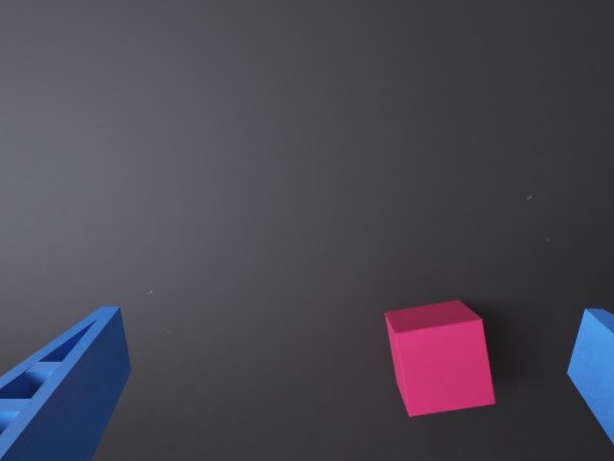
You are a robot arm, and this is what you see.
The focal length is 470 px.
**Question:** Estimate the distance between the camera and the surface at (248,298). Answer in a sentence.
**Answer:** It's roughly 25.2 cm from the lens.

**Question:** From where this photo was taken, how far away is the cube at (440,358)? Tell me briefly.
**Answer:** 21.0 cm, roughly.

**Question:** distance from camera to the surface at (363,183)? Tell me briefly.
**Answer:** 24.5 cm, roughly.

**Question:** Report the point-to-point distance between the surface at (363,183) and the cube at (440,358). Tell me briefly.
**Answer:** Best guess: 9.3 cm.

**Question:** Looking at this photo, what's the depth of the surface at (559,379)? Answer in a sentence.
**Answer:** I'd estimate 24.8 cm.

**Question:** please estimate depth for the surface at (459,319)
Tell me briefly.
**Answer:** 21.5 cm, roughly.

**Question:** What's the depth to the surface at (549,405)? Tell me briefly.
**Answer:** Close to 24.9 cm.

